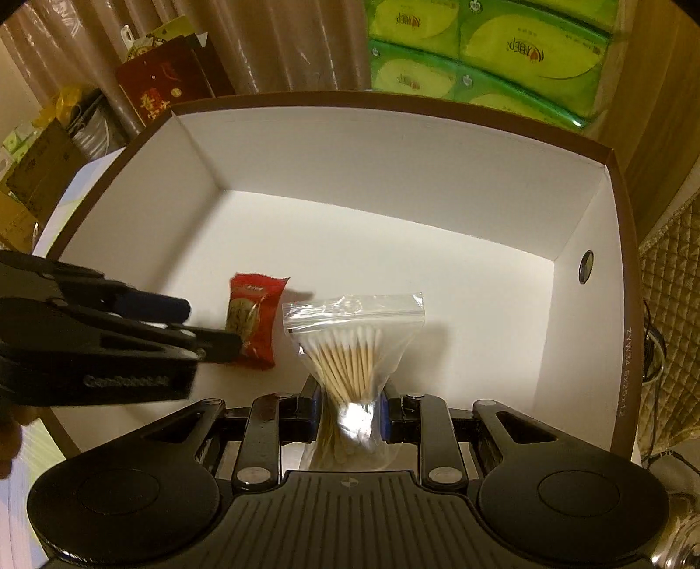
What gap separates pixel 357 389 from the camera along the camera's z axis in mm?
110

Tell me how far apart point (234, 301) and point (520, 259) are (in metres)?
0.215

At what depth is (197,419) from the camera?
78 millimetres

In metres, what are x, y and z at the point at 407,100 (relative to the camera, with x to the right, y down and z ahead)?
(0.034, -0.115, 0.159)

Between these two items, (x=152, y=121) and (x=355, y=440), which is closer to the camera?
(x=355, y=440)

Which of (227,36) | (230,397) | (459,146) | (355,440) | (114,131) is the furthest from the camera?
(114,131)

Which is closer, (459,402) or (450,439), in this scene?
(450,439)

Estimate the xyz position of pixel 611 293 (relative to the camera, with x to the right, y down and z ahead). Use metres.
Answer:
(0.119, -0.004, 0.113)

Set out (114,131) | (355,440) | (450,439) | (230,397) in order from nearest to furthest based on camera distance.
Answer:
1. (450,439)
2. (355,440)
3. (230,397)
4. (114,131)

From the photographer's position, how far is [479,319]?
0.215 meters

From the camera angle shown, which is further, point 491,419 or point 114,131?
point 114,131

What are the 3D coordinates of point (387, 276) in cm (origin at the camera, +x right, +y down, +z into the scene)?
(2.9, -1.9, 24.0)

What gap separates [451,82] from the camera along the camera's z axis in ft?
0.842

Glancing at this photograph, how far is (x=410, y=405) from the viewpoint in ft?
0.317

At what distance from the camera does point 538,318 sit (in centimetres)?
20.6

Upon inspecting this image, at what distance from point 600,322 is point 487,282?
0.356 ft

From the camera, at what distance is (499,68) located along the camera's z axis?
0.668 ft

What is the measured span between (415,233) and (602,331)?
16.4 cm

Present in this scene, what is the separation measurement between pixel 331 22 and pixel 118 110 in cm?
98.6

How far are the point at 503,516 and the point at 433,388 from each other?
160 mm

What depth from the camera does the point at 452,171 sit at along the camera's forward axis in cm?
19.2

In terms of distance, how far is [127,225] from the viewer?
22.7 cm

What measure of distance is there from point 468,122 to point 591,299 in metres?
0.117
